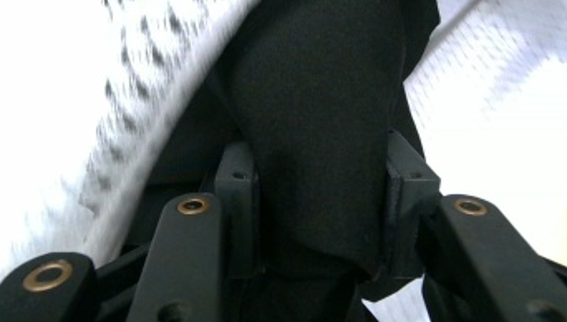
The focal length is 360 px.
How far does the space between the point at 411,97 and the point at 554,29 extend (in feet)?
0.329

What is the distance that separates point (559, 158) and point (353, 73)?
0.170 metres

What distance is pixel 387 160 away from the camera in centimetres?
8.3

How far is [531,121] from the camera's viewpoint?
191 mm

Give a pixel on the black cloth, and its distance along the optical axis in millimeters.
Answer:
(319,102), 77 millimeters

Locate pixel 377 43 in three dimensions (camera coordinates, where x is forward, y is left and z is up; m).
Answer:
(0.079, -0.021, 0.026)

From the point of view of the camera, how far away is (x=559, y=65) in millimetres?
202

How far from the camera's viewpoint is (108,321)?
0.202 feet

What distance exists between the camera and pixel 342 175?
0.252 ft

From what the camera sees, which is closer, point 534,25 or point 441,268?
point 441,268

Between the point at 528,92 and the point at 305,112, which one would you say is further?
the point at 528,92

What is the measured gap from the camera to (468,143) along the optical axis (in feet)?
0.611

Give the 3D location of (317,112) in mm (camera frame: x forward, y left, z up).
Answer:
(77, -7, 11)

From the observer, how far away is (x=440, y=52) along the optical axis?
7.98 inches

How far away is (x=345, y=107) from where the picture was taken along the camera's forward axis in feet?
0.254

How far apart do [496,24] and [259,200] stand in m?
0.203

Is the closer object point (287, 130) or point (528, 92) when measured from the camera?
point (287, 130)

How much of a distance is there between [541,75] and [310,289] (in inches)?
7.79
